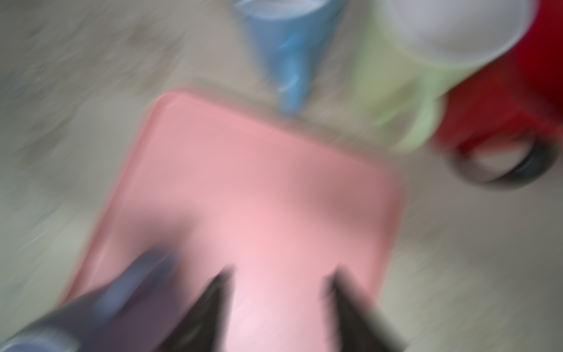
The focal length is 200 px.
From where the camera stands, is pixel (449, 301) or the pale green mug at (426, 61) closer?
pale green mug at (426, 61)
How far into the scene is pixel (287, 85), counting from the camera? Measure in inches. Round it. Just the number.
5
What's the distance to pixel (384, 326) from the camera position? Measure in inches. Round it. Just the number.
7
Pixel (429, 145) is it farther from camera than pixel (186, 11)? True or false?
False.
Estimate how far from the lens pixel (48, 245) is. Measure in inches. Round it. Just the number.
8
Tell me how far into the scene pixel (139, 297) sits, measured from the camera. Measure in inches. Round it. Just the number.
6
